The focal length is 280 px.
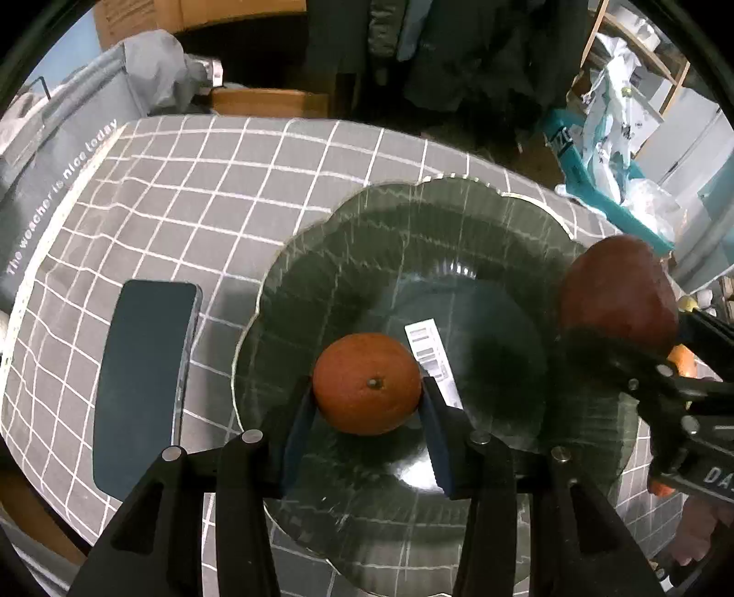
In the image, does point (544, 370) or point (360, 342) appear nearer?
point (360, 342)

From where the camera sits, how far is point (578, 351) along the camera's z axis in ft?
0.302

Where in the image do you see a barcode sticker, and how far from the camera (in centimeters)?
(431, 351), 17.1 centimeters

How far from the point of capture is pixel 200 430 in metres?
0.139

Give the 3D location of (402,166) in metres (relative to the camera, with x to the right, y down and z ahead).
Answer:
(0.030, -0.116, 0.206)

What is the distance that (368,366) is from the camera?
0.324 ft

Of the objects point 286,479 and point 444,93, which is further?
point 444,93

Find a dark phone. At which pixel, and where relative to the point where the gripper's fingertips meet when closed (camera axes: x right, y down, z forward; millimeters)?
(141, 372), offset (-144, 6, 6)

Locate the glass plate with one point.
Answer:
[413,239]

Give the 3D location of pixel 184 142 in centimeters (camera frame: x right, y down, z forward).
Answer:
(-17.6, -16.2, 19.5)

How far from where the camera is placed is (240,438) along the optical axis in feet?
0.239

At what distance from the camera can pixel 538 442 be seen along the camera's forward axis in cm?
15.3

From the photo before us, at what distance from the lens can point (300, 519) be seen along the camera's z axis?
118mm

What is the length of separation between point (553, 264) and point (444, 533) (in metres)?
0.190

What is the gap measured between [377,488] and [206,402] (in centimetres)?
11.5

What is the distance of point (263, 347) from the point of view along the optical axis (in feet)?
0.434

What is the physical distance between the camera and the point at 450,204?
165mm

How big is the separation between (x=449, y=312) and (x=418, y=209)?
6.9 centimetres

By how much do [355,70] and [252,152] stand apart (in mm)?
306
